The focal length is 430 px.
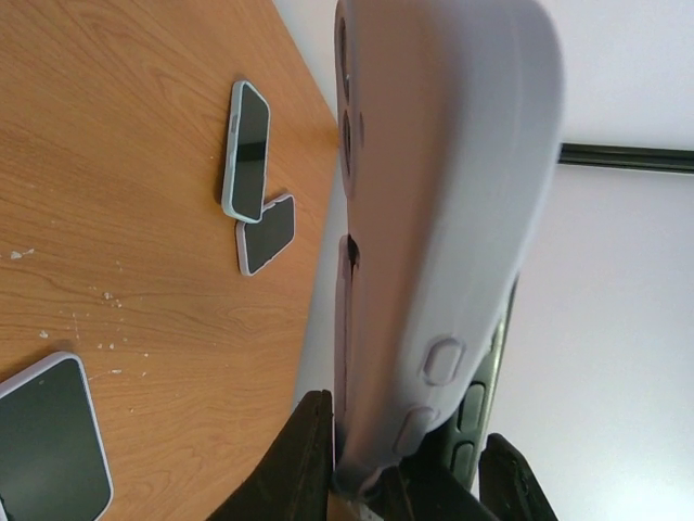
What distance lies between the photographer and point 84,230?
1.004ft

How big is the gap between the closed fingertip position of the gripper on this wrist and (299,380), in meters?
0.774

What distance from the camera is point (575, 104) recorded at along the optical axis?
2.112 ft

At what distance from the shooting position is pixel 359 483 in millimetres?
72

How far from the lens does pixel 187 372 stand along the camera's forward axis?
1.485 ft

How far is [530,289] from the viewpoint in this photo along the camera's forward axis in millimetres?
768

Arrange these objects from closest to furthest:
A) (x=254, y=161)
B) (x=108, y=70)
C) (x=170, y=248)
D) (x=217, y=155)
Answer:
(x=108, y=70)
(x=170, y=248)
(x=217, y=155)
(x=254, y=161)

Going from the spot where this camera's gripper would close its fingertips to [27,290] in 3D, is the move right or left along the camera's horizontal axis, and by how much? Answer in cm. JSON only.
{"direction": "left", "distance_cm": 20.6}

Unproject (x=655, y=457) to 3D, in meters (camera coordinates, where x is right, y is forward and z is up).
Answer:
(0.503, 0.677, -0.315)

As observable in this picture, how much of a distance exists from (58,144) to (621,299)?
0.822m

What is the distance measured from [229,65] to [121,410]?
0.358 meters

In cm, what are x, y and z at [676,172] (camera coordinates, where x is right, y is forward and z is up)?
(58.9, 74.3, 15.9)

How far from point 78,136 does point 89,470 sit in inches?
9.89

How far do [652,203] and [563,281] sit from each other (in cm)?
20.8

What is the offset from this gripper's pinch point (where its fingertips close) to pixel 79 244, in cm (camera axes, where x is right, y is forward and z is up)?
(-19.2, 20.9, 4.7)

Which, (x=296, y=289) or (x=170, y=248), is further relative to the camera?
(x=296, y=289)

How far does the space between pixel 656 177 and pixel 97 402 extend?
0.904 meters

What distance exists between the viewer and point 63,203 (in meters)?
0.288

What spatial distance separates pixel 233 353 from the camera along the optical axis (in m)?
0.548

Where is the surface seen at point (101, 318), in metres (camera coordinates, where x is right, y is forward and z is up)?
(-0.191, 0.332, -0.045)

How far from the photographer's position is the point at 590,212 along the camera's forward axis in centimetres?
76.7

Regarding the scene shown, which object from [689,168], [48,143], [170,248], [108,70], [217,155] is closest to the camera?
[48,143]

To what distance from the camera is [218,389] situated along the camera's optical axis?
1.706ft

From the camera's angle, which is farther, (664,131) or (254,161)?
(664,131)

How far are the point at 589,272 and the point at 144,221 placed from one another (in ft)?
2.372

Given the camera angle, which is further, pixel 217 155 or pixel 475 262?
pixel 217 155

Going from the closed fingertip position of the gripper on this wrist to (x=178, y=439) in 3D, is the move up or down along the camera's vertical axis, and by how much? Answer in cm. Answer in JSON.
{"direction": "down", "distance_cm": 15.6}
